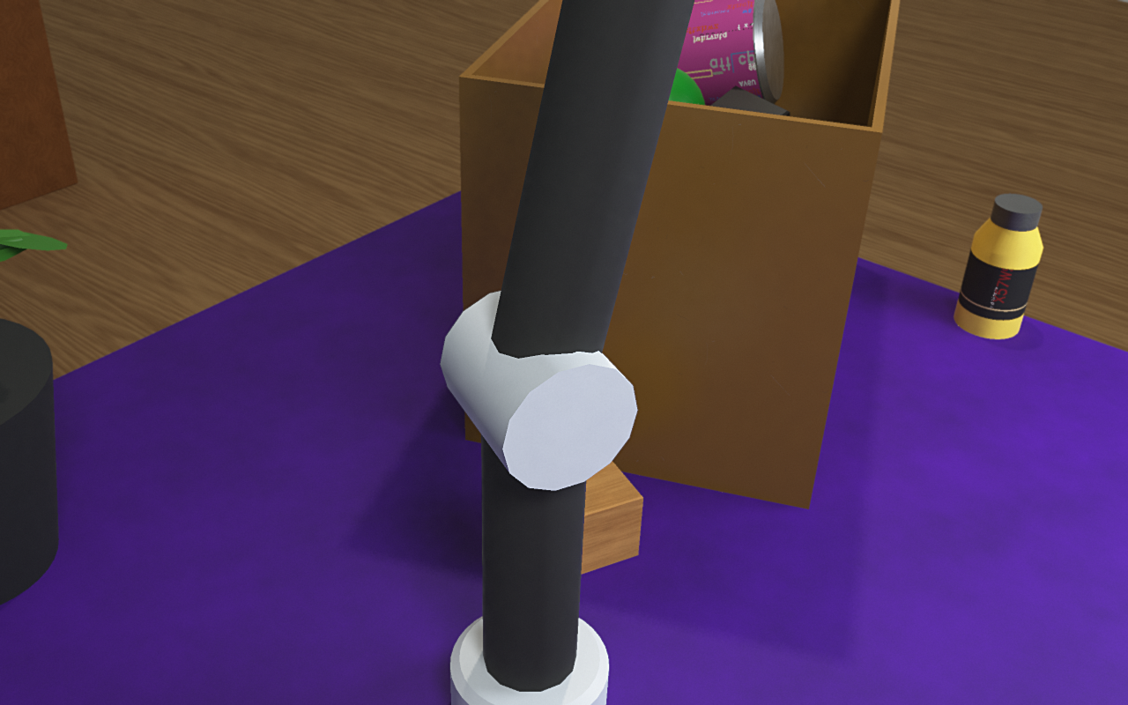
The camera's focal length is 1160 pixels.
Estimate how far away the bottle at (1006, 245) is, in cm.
77.3
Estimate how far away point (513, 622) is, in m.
0.459
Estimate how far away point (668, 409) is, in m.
0.626
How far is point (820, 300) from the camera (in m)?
0.567
